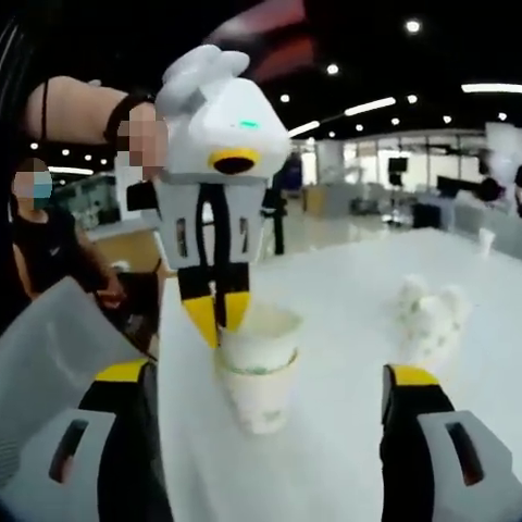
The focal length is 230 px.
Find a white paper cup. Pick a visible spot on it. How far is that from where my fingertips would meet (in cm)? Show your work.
Where the fingertips would meet: pixel (284, 358), depth ≈ 12.8 cm
White paper cup: pixel (264, 343), depth ≈ 15.3 cm
Ahead = object depth − fingertip depth = 15.3 − 12.8 = 2.5 cm
Right of the fingertips ≈ -1.2 cm
Down from the fingertips ≈ -0.1 cm
Total distance = √(ahead² + right² + down²) = √(2.5² + (-1.2)² + (-0.1)²) = 2.8 cm
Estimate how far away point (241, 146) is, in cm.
10.4
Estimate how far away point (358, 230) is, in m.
3.968
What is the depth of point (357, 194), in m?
4.456
